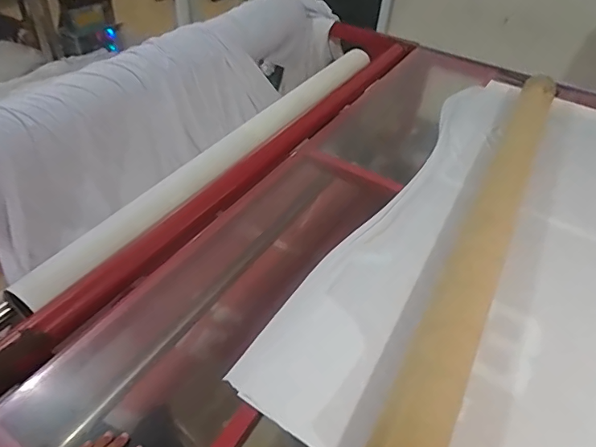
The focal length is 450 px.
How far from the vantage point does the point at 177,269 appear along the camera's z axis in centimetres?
98.8

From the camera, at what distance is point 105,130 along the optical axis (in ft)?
4.548

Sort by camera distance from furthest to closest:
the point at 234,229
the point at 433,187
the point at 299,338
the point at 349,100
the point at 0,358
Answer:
the point at 349,100
the point at 433,187
the point at 234,229
the point at 299,338
the point at 0,358

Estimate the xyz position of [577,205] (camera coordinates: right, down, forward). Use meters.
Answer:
(0.773, -0.049, 1.271)

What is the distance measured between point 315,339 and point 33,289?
0.635 m

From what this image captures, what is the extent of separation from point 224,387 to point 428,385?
0.524m

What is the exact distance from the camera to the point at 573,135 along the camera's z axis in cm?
160.3

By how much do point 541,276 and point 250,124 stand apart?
3.153ft

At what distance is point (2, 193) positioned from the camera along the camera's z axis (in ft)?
3.956

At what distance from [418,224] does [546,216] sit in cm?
35.1

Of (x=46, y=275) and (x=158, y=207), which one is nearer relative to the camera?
(x=46, y=275)

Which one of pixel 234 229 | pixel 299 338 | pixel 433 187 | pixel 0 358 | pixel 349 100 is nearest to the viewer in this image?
pixel 0 358

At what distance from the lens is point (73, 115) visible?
130.1 centimetres

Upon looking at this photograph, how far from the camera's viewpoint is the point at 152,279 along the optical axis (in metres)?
0.947

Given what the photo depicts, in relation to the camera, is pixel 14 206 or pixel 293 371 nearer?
pixel 293 371

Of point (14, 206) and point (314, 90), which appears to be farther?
point (314, 90)

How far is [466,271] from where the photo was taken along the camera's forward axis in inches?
36.27

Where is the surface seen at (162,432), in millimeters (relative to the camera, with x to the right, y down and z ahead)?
(-306, 470, 999)

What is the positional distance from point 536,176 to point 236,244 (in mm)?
900

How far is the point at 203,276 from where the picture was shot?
1.102 meters

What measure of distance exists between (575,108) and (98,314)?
6.057ft

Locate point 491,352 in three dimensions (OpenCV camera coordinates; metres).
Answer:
(0.372, 0.249, 0.876)

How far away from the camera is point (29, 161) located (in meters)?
1.255
